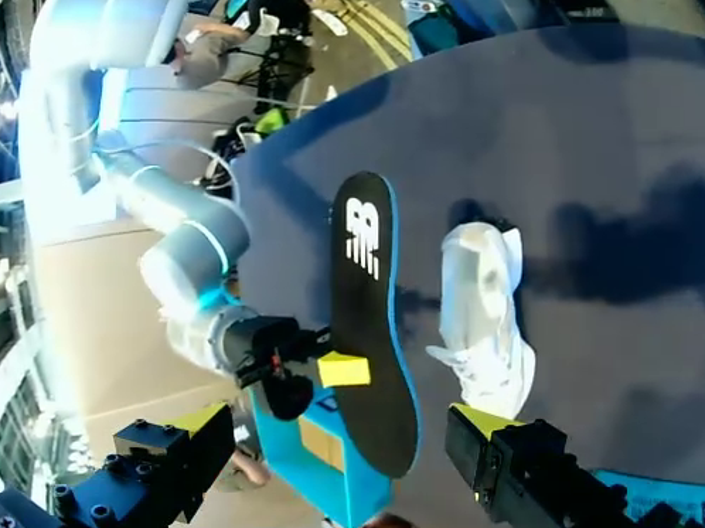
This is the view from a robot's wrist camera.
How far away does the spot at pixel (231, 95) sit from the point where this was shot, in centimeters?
182.5 cm
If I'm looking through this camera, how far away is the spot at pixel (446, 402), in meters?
0.454 m
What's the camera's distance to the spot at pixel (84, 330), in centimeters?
152.1 cm
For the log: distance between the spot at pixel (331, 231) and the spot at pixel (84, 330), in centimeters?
240.6 cm
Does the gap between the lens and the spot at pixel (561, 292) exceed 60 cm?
no
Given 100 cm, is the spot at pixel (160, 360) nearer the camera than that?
no
